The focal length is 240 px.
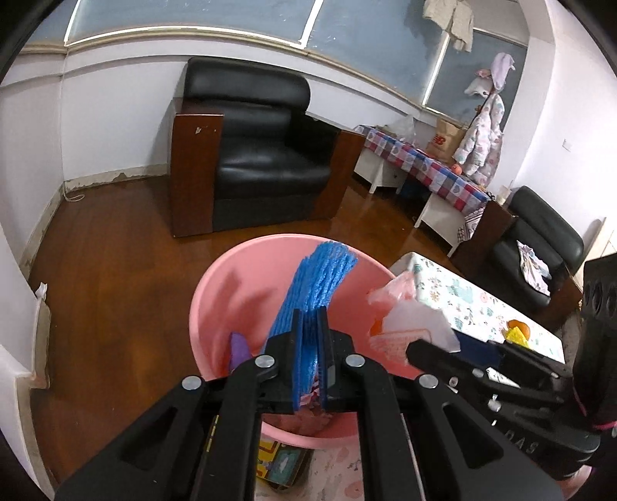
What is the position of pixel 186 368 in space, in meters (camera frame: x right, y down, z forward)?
(-0.354, 0.328, 0.557)

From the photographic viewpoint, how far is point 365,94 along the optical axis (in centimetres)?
163.6

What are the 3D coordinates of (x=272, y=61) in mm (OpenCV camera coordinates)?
(-234, -1209, 1120)

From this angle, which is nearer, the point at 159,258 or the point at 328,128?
the point at 159,258

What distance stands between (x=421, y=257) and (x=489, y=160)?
71.04 inches

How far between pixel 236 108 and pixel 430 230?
1.65m

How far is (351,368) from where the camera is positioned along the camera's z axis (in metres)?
0.07

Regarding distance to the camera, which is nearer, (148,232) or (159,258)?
(159,258)

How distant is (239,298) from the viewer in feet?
0.83

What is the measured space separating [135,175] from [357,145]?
4.539 ft

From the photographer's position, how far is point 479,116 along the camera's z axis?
48.59 inches

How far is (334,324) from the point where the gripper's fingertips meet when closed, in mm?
204

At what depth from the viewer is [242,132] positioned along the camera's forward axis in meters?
1.13

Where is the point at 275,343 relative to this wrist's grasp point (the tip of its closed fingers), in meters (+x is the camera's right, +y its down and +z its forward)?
(-0.014, 0.003, -0.038)

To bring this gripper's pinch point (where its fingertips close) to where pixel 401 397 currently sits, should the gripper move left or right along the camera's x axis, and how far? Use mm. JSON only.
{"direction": "right", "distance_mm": 31}

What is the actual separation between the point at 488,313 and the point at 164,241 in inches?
43.87

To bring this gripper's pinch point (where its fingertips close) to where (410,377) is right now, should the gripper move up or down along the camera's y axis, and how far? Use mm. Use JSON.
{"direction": "down", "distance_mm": 82}

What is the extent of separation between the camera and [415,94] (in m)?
1.87

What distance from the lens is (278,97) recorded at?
1.18m

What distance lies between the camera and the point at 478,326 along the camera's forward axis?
0.970 ft

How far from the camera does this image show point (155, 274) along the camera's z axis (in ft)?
2.48

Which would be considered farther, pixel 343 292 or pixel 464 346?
pixel 343 292

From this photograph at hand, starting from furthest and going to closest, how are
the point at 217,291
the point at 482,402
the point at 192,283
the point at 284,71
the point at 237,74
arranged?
the point at 284,71
the point at 237,74
the point at 192,283
the point at 217,291
the point at 482,402

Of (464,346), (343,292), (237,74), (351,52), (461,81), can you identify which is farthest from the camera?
(461,81)

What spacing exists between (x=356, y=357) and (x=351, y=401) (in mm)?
18

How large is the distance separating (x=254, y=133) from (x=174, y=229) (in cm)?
68.5

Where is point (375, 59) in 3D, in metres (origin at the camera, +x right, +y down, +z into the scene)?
(0.541, -1.603, 1.418)
